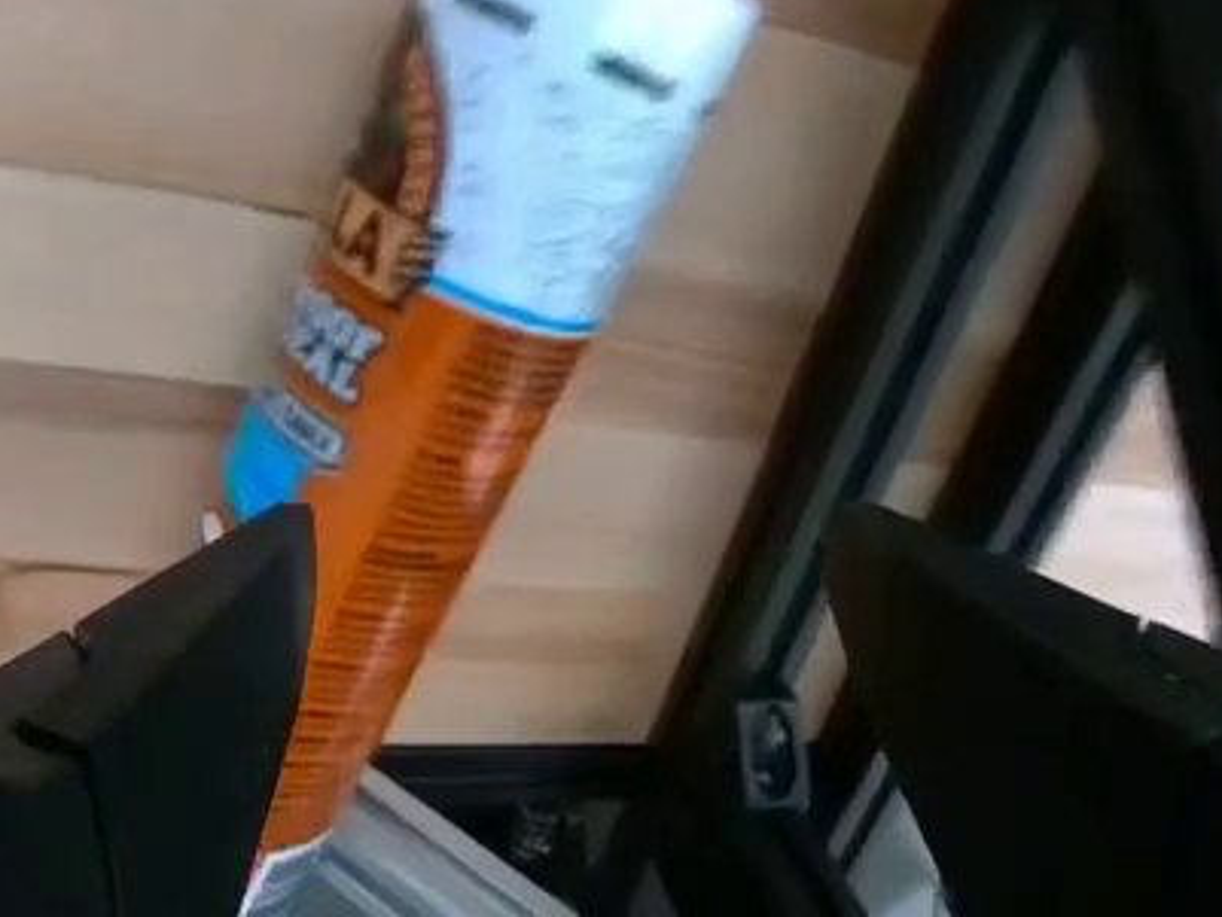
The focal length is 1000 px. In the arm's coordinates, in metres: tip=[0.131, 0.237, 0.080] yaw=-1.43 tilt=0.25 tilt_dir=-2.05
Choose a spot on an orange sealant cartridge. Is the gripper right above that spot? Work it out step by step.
Orange sealant cartridge: pixel (479, 342)
Going straight down, the gripper lands at: (508, 360)
Error right in the picture ≈ -0.004 m
Error up in the picture ≈ 0.003 m
Picture right, in the arm's axes = (cos(yaw), sin(yaw)) = (cos(-1.43), sin(-1.43)) = (0.140, -0.990)
Picture up, in the arm's axes = (-sin(yaw), cos(yaw)) = (0.990, 0.140)
Move = error right × picture right + error up × picture up = -0.004 × (0.140, -0.990) + 0.003 × (0.990, 0.140) = (0.002, 0.004) m
New position = tip + move = (0.131, 0.237) + (0.002, 0.004) = (0.133, 0.241) m
Length of the move = √(0.002² + 0.004²) = 0.004 m
Lined up (within 0.02 m)? 0.004 < 0.02, so yes
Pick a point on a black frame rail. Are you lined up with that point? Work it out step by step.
Black frame rail: pixel (1086, 345)
Going straight down, the gripper lands at: (508, 360)
Error right in the picture ≈ 0.137 m
Error up in the picture ≈ -0.030 m
Picture right, in the arm's axes = (cos(yaw), sin(yaw)) = (cos(-1.43), sin(-1.43)) = (0.140, -0.990)
Picture up, in the arm's axes = (-sin(yaw), cos(yaw)) = (0.990, 0.140)
Move = error right × picture right + error up × picture up = 0.137 × (0.140, -0.990) + (-0.030) × (0.990, 0.140) = (-0.011, -0.140) m
New position = tip + move = (0.131, 0.237) + (-0.011, -0.140) = (0.120, 0.097) m
Length of the move = √((-0.011)² + (-0.140)²) = 0.140 m
Lined up (within 0.02 m)? 0.140 ≥ 0.02, so no
